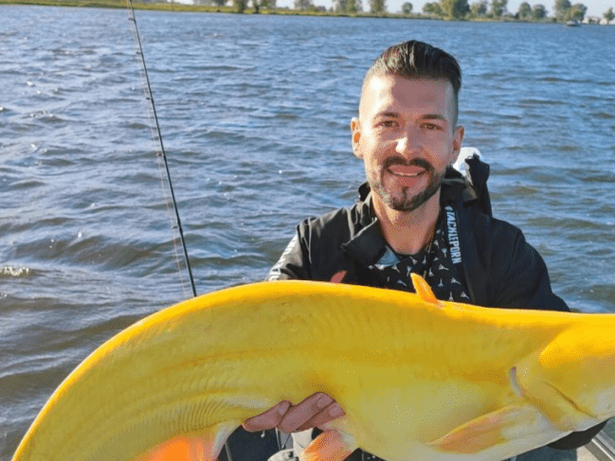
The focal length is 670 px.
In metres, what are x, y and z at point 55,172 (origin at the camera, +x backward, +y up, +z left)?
(-11.87, 0.99, 4.39)

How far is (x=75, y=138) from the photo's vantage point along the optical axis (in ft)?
48.0

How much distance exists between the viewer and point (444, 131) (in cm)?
294

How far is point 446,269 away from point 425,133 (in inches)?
23.9

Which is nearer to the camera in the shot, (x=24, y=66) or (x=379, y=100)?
(x=379, y=100)

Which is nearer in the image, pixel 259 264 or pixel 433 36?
pixel 259 264

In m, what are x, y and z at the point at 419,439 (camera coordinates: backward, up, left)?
(-2.04, -0.66, -0.35)

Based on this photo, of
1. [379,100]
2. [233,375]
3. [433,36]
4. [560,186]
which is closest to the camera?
[233,375]

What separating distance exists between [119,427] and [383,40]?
183 ft

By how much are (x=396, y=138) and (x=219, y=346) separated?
1389 millimetres

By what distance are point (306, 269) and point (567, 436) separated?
4.32 ft

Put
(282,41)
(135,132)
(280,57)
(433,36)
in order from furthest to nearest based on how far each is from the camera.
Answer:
(433,36), (282,41), (280,57), (135,132)

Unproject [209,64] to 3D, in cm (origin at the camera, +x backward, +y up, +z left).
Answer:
(-3025, 732, 431)

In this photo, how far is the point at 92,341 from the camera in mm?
6355

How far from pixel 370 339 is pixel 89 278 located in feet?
20.7

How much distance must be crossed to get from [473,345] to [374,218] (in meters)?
1.18

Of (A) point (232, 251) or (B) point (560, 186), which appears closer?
(A) point (232, 251)

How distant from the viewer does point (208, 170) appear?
12766 mm

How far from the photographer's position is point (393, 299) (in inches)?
80.1

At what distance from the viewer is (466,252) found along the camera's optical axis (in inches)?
117

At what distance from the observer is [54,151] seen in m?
13.3

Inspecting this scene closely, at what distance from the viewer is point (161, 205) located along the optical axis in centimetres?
1029

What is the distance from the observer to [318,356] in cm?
201
